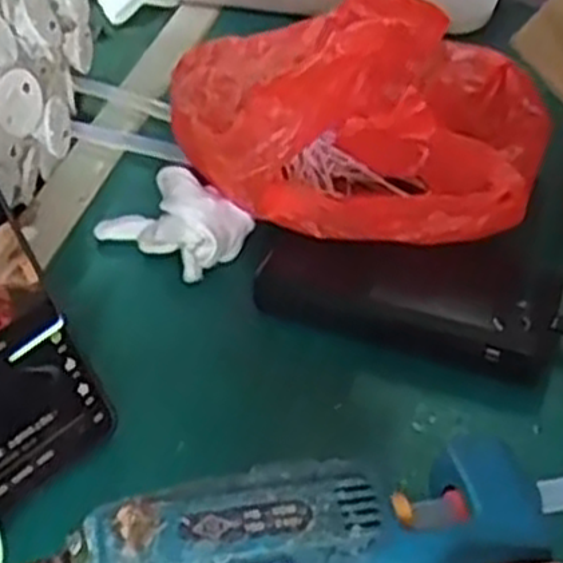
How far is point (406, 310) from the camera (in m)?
0.510
